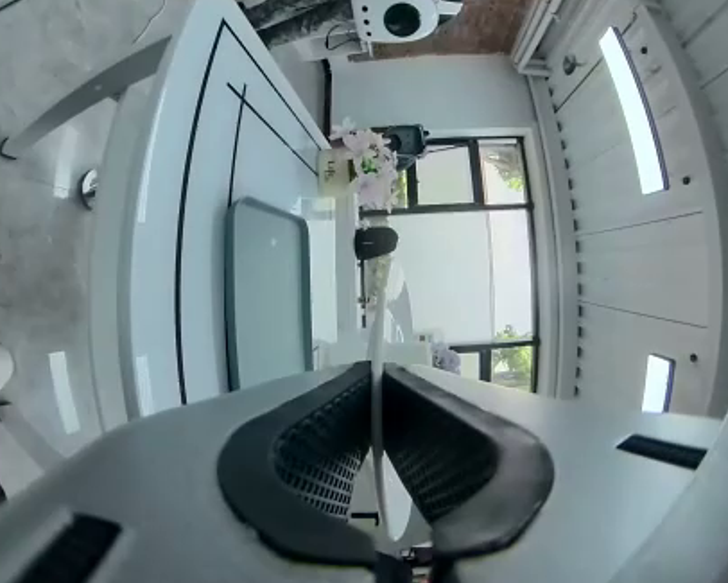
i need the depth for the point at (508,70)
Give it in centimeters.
Approximately 248.6 cm
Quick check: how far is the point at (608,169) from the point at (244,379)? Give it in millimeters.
Approximately 3014 mm
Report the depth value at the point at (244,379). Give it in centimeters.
Approximately 34.6 cm
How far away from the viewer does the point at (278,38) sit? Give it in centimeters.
Approximately 124.0 cm
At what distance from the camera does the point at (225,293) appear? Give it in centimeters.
Approximately 30.5 cm
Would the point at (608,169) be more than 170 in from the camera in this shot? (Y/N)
N
